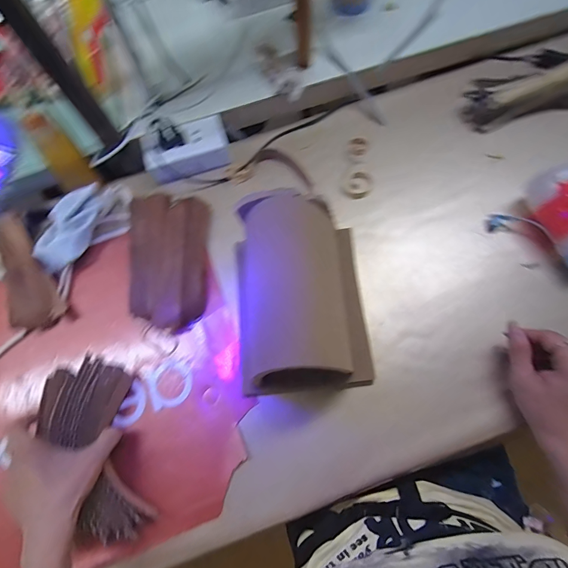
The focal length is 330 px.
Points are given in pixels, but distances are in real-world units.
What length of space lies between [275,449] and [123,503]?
0.169 m

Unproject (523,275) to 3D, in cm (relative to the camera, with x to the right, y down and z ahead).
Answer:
(31.0, -1.0, 41.9)

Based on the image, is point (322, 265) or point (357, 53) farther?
point (357, 53)

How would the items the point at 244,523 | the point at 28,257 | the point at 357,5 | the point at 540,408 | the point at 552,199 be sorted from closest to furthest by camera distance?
the point at 540,408
the point at 244,523
the point at 552,199
the point at 28,257
the point at 357,5

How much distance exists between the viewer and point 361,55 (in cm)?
62.4

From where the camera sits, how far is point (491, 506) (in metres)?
0.362

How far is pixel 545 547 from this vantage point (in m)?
0.212

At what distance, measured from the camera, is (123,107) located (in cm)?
58.5

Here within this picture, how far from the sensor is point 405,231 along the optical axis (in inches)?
18.30

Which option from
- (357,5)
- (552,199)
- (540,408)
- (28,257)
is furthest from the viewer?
(357,5)

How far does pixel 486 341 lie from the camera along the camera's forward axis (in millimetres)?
396

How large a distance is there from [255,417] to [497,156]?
49.7 centimetres

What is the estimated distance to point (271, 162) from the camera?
51.9 cm

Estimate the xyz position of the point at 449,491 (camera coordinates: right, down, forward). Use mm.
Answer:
(192, 241, 371)

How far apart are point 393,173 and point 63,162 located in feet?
1.589

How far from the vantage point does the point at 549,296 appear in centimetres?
41.2

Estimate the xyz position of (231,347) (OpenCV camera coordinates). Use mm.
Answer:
(-66, 81, 428)

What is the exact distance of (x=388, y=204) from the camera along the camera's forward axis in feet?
1.608

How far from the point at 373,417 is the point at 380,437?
0.023 m

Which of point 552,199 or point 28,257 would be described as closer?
point 552,199

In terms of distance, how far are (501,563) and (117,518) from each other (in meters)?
0.361

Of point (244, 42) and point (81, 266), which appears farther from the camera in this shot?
point (244, 42)

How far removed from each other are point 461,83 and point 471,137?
0.134m
